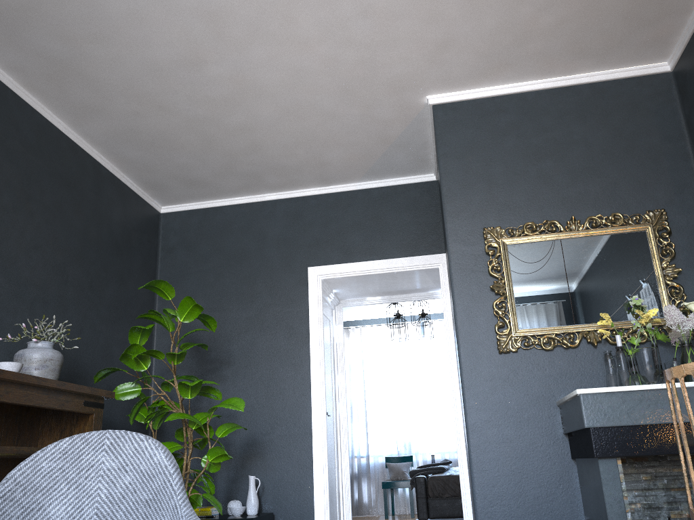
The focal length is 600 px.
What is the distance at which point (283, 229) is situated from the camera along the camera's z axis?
5.19m

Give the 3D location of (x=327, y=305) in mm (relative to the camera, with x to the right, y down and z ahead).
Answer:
(-178, 334, 5549)

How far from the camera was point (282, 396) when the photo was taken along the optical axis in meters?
4.75

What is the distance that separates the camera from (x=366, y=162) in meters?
4.82

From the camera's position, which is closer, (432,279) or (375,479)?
(432,279)

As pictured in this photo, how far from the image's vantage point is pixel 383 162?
15.9 ft

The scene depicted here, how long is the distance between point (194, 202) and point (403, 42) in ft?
8.68

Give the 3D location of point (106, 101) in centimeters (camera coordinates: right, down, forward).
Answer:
(-156, -109, 389)

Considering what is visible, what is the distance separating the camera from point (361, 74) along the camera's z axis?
12.3 ft

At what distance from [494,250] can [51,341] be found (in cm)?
259

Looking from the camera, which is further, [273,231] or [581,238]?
[273,231]

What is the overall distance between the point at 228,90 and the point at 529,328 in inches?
93.3

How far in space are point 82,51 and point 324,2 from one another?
1.43 m

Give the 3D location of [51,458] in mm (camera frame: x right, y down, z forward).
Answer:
(-783, 501, 1591)

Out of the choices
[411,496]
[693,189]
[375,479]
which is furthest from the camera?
[375,479]

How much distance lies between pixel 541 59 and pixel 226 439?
354cm

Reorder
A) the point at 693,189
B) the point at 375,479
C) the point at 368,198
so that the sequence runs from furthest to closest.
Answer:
the point at 375,479 > the point at 368,198 > the point at 693,189

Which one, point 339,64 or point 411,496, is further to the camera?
point 411,496

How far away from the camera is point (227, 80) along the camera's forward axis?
12.3ft

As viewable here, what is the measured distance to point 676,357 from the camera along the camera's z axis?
321 centimetres

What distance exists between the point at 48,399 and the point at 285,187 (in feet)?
8.94

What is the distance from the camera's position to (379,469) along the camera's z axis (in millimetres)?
8809

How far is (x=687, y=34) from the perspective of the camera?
11.4ft
